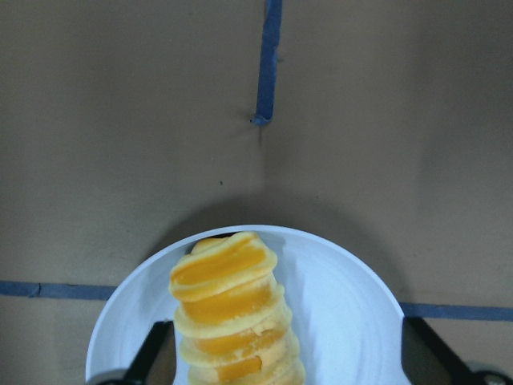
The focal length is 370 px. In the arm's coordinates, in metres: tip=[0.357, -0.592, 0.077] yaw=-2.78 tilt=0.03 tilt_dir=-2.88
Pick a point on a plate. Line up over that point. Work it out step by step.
Plate: pixel (348, 314)
Where the gripper would land: (277, 285)
Error right in the picture: about 0.048 m
Error up in the picture: about -0.032 m
Picture right, in the arm's axes = (cos(yaw), sin(yaw)) = (cos(-2.78), sin(-2.78)) = (-0.935, -0.354)
Picture up, in the arm's axes = (-sin(yaw), cos(yaw)) = (0.354, -0.935)
Move = error right * picture right + error up * picture up = 0.048 * (-0.935, -0.354) + (-0.032) * (0.354, -0.935) = (-0.056, 0.013) m
New position = tip + move = (0.357, -0.592) + (-0.056, 0.013) = (0.301, -0.579) m
Distance to move = sqrt((-0.056)^2 + 0.013^2) = 0.057 m
Already lined up (within 0.02 m)? 0.057 >= 0.02, so no
